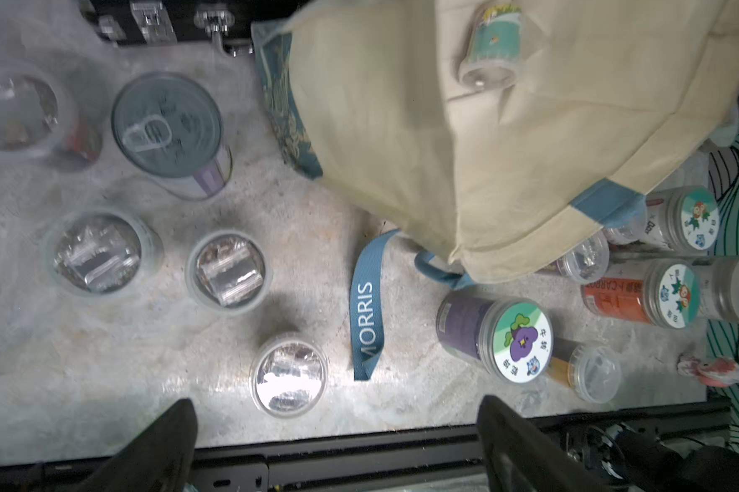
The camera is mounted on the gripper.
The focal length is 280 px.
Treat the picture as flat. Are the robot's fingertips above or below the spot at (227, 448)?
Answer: Above.
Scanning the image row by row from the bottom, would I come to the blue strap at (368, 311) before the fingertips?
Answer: No.
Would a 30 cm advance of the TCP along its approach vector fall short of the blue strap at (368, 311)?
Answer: No.
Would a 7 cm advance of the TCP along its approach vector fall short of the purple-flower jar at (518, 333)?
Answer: Yes.
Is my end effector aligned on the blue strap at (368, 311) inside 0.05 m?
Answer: No.
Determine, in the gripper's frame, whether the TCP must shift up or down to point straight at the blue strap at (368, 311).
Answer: Down.
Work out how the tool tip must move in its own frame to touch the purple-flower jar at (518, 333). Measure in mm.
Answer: Right 181 mm, down 110 mm, forward 150 mm.
